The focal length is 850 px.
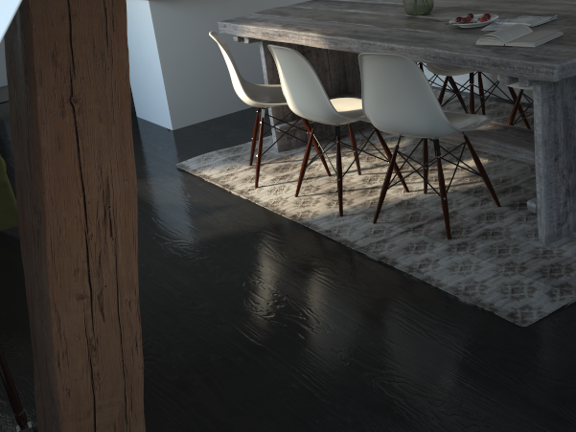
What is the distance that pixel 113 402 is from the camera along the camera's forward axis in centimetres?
143

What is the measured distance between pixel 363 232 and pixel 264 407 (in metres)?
1.29

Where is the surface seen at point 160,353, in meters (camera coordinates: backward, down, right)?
(-2.97, 0.48, -0.45)

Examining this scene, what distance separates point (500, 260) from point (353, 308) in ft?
2.07

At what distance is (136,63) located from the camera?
19.3ft

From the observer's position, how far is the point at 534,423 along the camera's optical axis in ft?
7.73

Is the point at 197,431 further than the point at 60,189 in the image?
Yes

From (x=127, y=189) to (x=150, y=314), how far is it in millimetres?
1977

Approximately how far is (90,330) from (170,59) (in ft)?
14.5

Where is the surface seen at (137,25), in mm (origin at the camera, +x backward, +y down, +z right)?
(-5670, -1285, -1014)

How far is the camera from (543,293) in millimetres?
2994

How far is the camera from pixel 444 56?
10.7ft

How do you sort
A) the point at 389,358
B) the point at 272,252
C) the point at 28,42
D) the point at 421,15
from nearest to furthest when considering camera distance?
the point at 28,42
the point at 389,358
the point at 272,252
the point at 421,15

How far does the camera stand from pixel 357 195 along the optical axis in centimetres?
411

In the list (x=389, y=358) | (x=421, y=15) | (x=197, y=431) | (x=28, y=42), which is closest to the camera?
(x=28, y=42)

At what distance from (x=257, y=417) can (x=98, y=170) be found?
4.69 ft

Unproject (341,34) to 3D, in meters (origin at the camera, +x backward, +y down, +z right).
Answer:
(-3.84, -0.82, 0.24)

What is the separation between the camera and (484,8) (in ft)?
13.0

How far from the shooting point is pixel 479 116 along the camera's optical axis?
3622 mm

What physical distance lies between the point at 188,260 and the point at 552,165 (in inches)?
60.9

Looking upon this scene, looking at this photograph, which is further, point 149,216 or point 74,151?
point 149,216

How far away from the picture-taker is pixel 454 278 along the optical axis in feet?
10.5

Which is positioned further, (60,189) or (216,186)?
(216,186)
